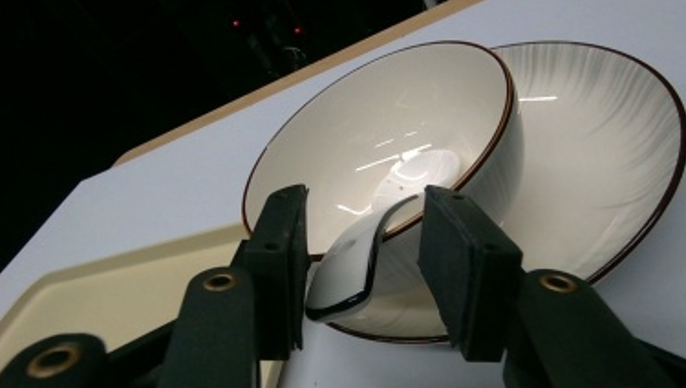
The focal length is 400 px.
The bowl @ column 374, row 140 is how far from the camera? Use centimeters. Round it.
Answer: Roughly 20 centimeters.
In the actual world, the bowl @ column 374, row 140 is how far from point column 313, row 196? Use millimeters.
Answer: ~42 millimeters
